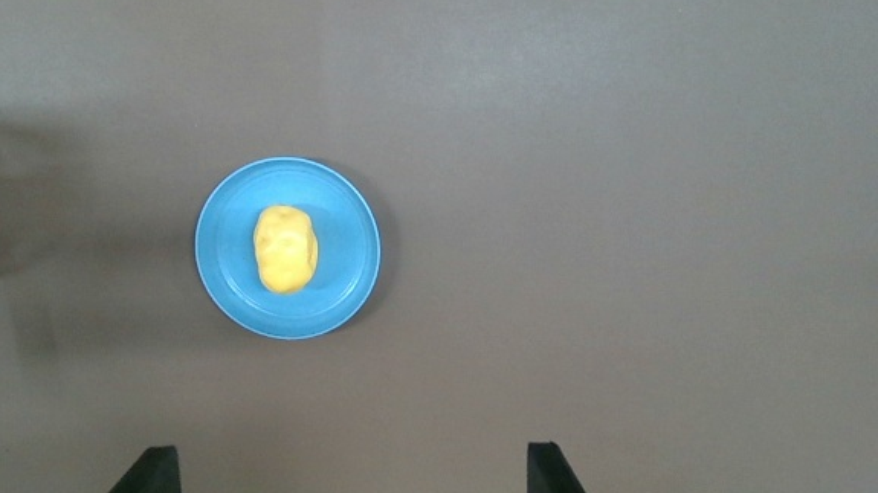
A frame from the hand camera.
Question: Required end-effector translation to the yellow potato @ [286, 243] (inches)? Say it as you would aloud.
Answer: left: four inches, up: zero inches, forward: seventeen inches

